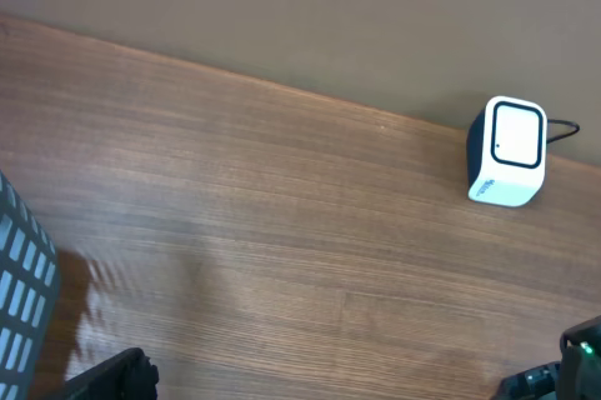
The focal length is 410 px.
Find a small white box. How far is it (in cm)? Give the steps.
Pixel: (506, 143)
Opposite edges: (504, 205), (508, 98)
Span in the image = sqrt((508 - 504)^2 + (205 - 98)^2) = 107 px
Real span ≈ 14.0 cm
Depth = focal length * real span / span in the image = 410 * 14.0 / 107 = 53.6 cm
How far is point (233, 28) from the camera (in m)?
0.515
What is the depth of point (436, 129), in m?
0.598
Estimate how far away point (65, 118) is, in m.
0.484
